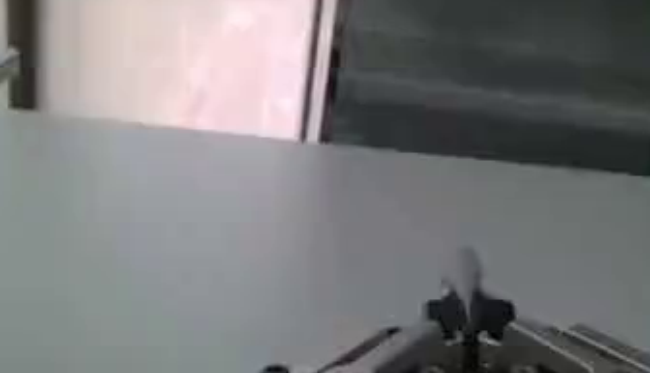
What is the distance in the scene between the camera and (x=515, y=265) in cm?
42.5

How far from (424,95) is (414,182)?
613mm

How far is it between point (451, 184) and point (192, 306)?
270 mm

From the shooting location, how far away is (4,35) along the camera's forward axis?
167.7cm

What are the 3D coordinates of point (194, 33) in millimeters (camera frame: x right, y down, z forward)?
(-321, -388, 1664)

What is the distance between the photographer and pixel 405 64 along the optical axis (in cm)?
123.7

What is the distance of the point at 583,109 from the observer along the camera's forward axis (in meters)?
1.140

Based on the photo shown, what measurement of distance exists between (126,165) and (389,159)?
0.728 ft

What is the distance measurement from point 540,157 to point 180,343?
1383 mm

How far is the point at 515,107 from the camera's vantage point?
1132mm

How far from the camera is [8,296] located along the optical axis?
34.2cm

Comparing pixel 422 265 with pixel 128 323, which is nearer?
pixel 128 323

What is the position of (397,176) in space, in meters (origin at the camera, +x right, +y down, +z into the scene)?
(0.064, -0.009, 0.548)

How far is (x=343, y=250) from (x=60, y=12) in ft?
4.838

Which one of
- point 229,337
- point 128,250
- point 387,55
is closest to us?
point 229,337

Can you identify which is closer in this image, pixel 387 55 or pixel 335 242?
pixel 335 242

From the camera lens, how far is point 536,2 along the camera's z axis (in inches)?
56.64

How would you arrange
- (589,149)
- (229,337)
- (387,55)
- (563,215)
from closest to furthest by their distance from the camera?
(229,337), (563,215), (387,55), (589,149)

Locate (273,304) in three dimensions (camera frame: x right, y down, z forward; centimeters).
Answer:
(-2.6, 6.3, 35.7)

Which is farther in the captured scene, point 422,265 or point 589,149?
point 589,149

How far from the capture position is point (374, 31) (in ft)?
4.771

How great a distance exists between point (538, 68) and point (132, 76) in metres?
1.022

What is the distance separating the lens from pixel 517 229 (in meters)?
0.477
